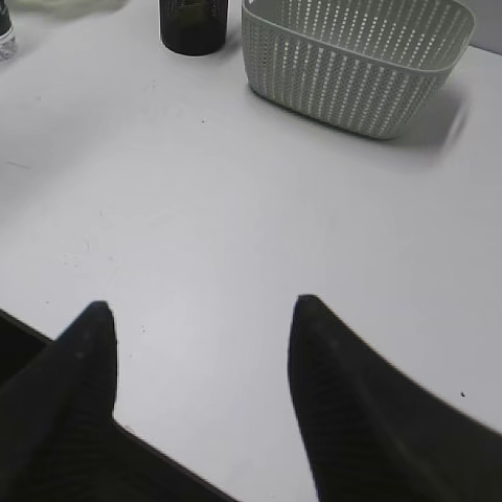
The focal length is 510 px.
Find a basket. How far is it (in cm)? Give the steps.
Position in the image: (356, 65)
Endpoints: (246, 69), (451, 69)
Size in the image = 451 − 246 = 205 px
Actual size ≈ 19.0 cm
Distance = focal length × actual size ÷ size in the image = 510 × 19.0 ÷ 205 = 47.3 cm
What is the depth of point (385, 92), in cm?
44.6
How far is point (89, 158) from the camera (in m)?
0.47
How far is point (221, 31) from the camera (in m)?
0.58
